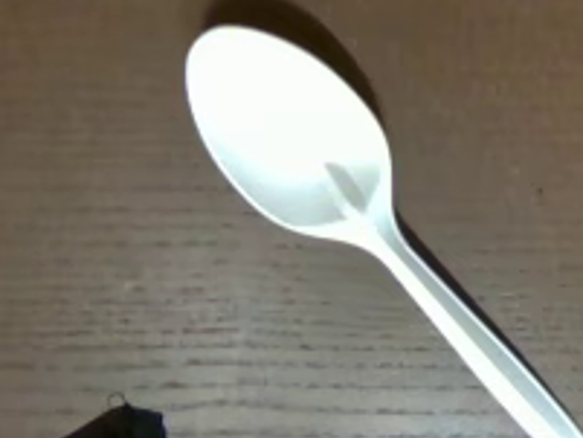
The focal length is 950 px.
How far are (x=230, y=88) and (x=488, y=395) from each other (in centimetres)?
10.9

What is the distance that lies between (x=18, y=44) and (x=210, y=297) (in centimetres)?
7.8

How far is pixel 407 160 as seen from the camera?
24.7cm

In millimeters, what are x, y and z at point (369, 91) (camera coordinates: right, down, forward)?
(20, -33, 243)

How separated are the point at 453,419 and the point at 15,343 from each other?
11.5 centimetres

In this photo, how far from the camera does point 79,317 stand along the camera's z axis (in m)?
0.260

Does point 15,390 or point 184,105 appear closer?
point 184,105

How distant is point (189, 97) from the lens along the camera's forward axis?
0.244m

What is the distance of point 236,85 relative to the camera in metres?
0.236

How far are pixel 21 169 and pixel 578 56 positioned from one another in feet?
0.469

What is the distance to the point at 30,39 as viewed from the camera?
243 mm

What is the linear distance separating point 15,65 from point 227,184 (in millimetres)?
58

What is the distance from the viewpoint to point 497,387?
10.27 inches

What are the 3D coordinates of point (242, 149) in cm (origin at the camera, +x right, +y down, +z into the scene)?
(-1.1, -1.7, 24.0)

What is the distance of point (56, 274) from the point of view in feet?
0.845

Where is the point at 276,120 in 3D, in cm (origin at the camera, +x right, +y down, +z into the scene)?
(-0.3, -2.5, 23.9)

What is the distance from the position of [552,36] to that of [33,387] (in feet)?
0.529

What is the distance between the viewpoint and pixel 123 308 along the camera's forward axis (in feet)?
0.850

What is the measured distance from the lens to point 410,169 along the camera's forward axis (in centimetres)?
24.7
